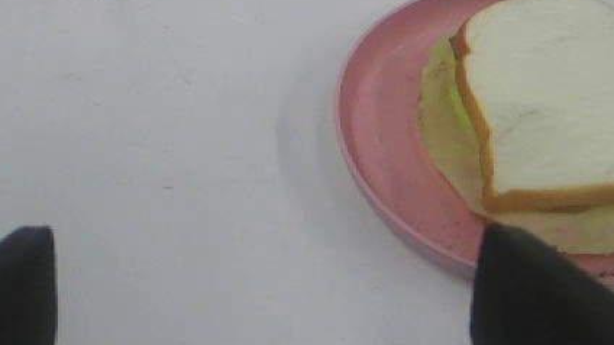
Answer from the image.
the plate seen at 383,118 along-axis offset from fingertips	29.7 centimeters.
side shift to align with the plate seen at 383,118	Right by 7.6 centimeters.
